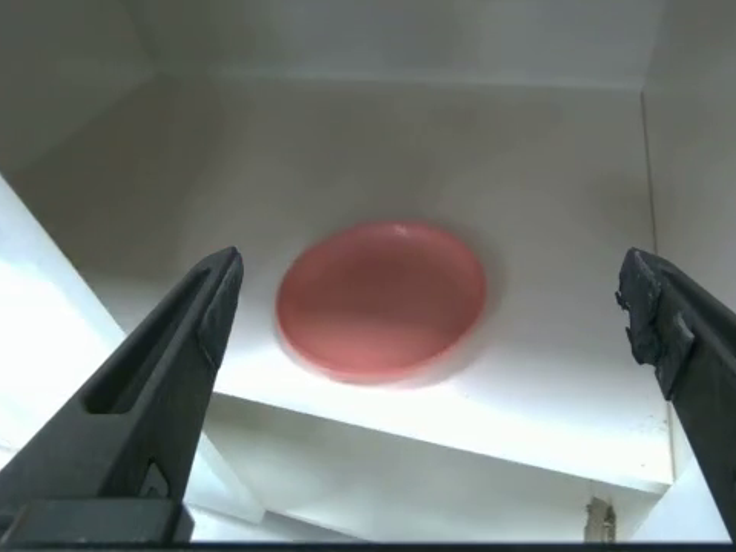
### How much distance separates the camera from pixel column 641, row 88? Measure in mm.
534 mm

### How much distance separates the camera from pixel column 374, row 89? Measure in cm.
61.3 cm

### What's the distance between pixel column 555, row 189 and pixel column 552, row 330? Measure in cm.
15.9 cm

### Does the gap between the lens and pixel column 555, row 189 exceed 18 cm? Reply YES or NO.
YES

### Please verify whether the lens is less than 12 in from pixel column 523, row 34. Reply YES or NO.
NO

